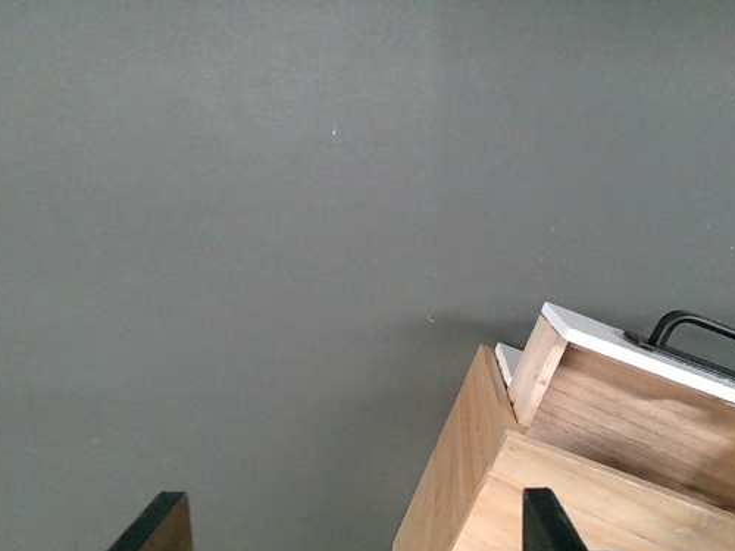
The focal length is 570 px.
Operator: Estimate the distance that separates pixel <205, 481> and pixel <280, 5>.
A: 49.8 cm B: 225.6 cm C: 106.0 cm
Robot: A
Operator: Pixel <205, 481> farther than pixel <280, 5> by?
A: 15.2 cm B: 9.8 cm
Robot: B
Operator: What distance separates pixel <197, 315> from the camera?
A: 28.8 cm B: 59.9 cm C: 124.5 cm
Robot: B
Operator: What's the range from the camera to pixel <531, 175>?
A: 27.0 cm B: 54.0 cm
Robot: B
Operator: What distance separates pixel <197, 315> from pixel <531, 175>?
A: 36.3 cm B: 107.7 cm C: 62.6 cm
Robot: A
Operator: Could you estimate how far pixel <296, 105> is from the camera?
A: 263.9 cm B: 120.6 cm C: 55.1 cm D: 577.7 cm
Robot: C
Operator: What's the depth of pixel <593, 116> in this frame?
A: 32.2 cm B: 19.8 cm C: 85.7 cm D: 52.5 cm
Robot: D
Operator: How far off is pixel <165, 316> from whoever took this picture?
A: 60.3 cm B: 480.5 cm C: 240.6 cm D: 120.5 cm
Robot: A
